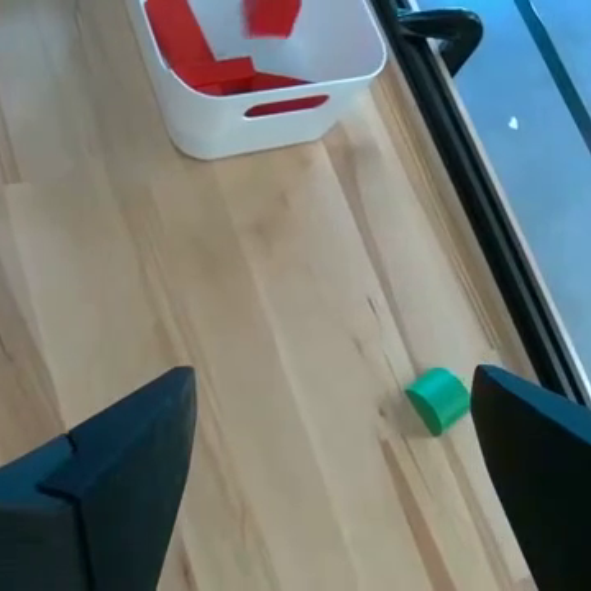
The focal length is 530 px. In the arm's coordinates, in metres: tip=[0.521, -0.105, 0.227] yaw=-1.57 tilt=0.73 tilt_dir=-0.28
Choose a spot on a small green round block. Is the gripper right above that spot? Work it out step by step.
Small green round block: at (437, 394)
Spot straight below the gripper: (214, 450)
Offset right in the picture ≈ 0.144 m
Offset up in the picture ≈ 0.037 m
Picture right, in the arm's axes = (cos(yaw), sin(yaw)) = (cos(-1.57), sin(-1.57)) = (0.001, -1.000)
Picture up, in the arm's axes = (-sin(yaw), cos(yaw)) = (1.000, 0.001)
Move = offset right × picture right + offset up × picture up = 0.144 × (0.001, -1.000) + 0.037 × (1.000, 0.001) = (0.037, -0.144) m
Goal = tip + move = (0.521, -0.105) + (0.037, -0.144) = (0.558, -0.249) m
Length of the move = √(0.037² + (-0.144)²) = 0.149 m
Lined up (within 0.02 m)? 0.149 ≥ 0.02, so no
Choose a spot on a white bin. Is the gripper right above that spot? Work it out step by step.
White bin: at (332, 54)
Spot straight below the gripper: (214, 450)
Offset right in the picture ≈ 0.068 m
Offset up in the picture ≈ 0.279 m
Picture right, in the arm's axes = (cos(yaw), sin(yaw)) = (cos(-1.57), sin(-1.57)) = (0.001, -1.000)
Picture up, in the arm's axes = (-sin(yaw), cos(yaw)) = (1.000, 0.001)
Move = offset right × picture right + offset up × picture up = 0.068 × (0.001, -1.000) + 0.279 × (1.000, 0.001) = (0.279, -0.068) m
Goal = tip + move = (0.521, -0.105) + (0.279, -0.068) = (0.800, -0.173) m
Length of the move = √(0.279² + (-0.068)²) = 0.287 m
Lined up (within 0.02 m)? 0.287 ≥ 0.02, so no
